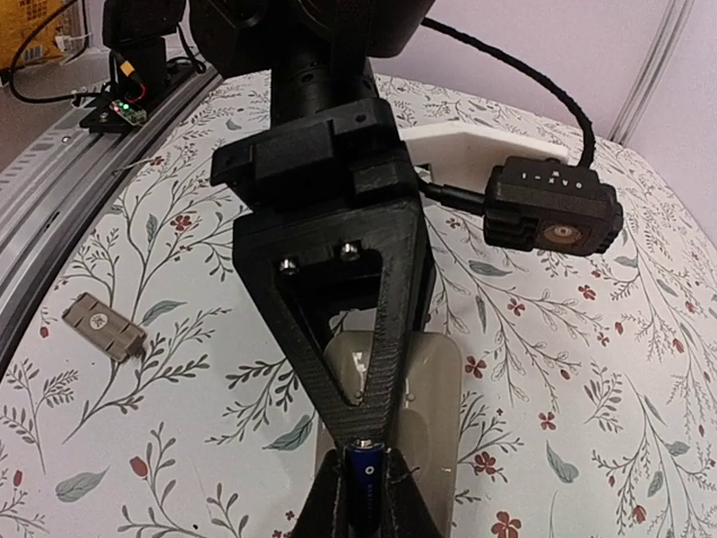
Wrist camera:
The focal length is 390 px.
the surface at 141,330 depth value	18.7 centimetres.
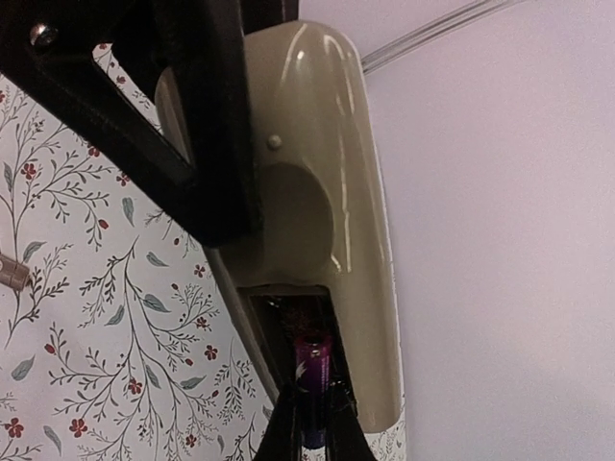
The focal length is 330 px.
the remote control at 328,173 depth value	6.2 centimetres.
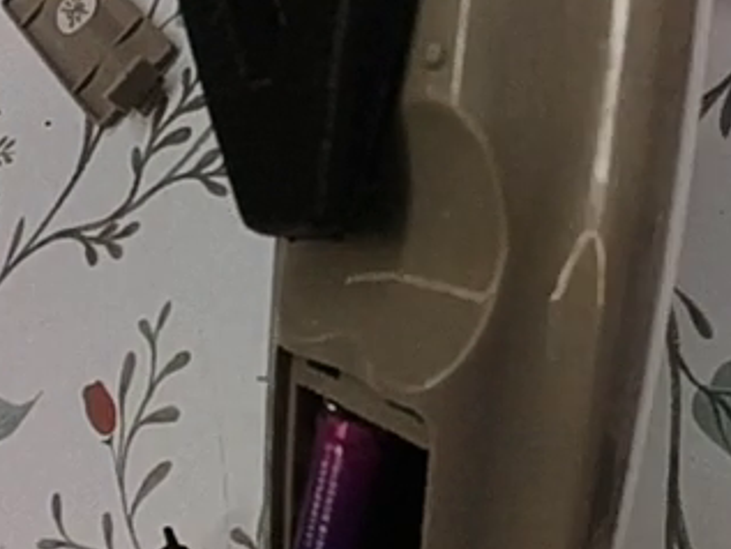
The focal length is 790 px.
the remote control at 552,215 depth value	6.4 centimetres.
